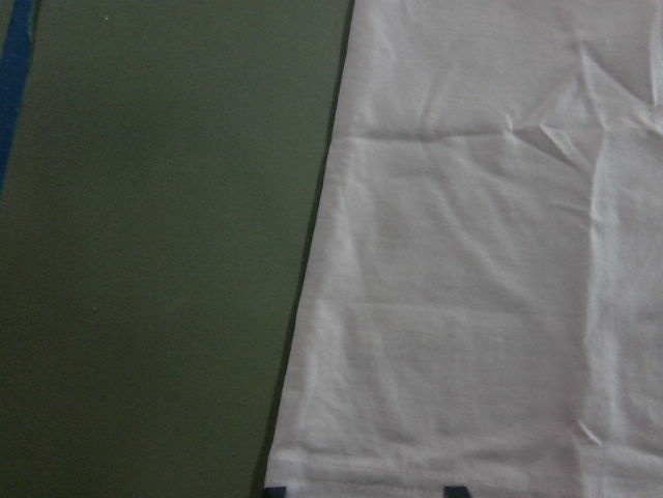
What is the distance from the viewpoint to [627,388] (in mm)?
181

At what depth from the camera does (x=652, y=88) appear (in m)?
0.198

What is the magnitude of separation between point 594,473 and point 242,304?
0.469ft

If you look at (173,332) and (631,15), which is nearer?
(173,332)

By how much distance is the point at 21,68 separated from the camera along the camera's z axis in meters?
0.176

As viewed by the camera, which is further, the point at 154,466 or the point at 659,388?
the point at 659,388

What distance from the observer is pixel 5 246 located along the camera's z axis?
16.7cm

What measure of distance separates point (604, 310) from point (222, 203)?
0.150 m

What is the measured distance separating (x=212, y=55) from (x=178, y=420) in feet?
0.442

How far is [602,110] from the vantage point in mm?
194

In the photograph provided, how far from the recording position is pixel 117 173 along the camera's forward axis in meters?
0.175

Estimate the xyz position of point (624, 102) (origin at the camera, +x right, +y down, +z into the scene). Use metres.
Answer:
(0.119, -0.061, 0.196)

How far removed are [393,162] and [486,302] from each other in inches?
2.46

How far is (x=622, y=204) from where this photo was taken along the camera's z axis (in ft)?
0.623

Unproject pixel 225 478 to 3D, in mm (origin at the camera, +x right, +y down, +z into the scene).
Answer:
(-36, 78, 165)

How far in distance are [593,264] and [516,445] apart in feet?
0.243

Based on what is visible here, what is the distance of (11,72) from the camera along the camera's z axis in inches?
6.90

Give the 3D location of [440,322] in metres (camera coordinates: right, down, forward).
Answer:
(0.040, 0.026, 0.176)

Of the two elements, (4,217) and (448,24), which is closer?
(4,217)

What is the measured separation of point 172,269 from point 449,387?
108 mm

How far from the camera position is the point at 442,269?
7.02 inches
